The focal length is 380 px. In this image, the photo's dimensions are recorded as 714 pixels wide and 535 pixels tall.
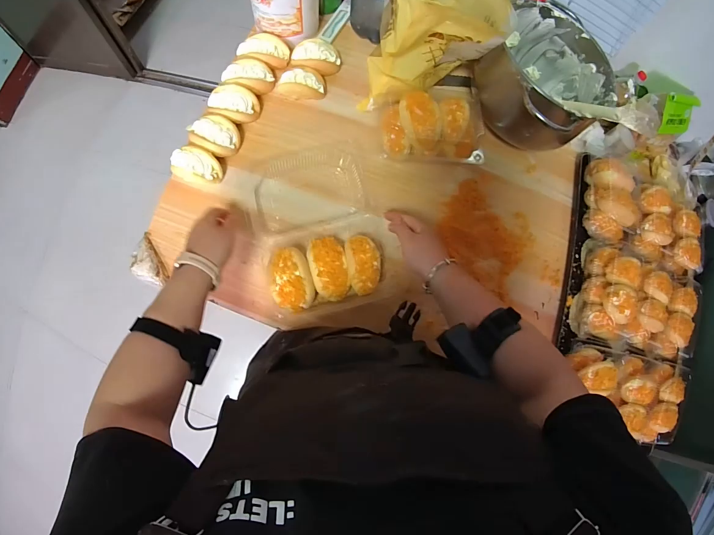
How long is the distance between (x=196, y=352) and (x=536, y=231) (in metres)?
0.59

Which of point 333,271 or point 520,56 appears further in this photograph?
point 520,56

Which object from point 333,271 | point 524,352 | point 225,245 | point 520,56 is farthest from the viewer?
point 520,56

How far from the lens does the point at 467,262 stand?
614 millimetres

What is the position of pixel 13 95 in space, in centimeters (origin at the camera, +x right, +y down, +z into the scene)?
(-172.5, -85.8, 114.8)

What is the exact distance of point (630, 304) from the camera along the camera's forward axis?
54.0cm

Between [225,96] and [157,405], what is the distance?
49.3cm

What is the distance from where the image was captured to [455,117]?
0.55m

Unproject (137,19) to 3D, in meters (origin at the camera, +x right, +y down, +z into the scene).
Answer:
(-1.035, -1.204, 1.295)

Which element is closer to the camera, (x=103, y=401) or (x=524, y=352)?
(x=103, y=401)

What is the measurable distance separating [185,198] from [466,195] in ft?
1.55

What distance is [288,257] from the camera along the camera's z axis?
53.5 centimetres

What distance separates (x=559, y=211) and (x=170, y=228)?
2.313 ft

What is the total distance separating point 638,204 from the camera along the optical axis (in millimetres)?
663

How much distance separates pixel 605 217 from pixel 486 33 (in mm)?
414

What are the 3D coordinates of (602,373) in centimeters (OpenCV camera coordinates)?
(42.4, 18.7, 52.4)

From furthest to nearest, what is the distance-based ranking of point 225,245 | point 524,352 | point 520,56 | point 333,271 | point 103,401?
point 520,56
point 333,271
point 225,245
point 524,352
point 103,401

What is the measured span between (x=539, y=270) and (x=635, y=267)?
0.20 m

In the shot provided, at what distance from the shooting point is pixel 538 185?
2.114 ft

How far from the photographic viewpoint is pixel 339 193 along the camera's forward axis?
1.968 ft

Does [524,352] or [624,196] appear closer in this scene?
[524,352]

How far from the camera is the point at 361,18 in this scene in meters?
0.57

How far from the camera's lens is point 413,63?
20.73 inches
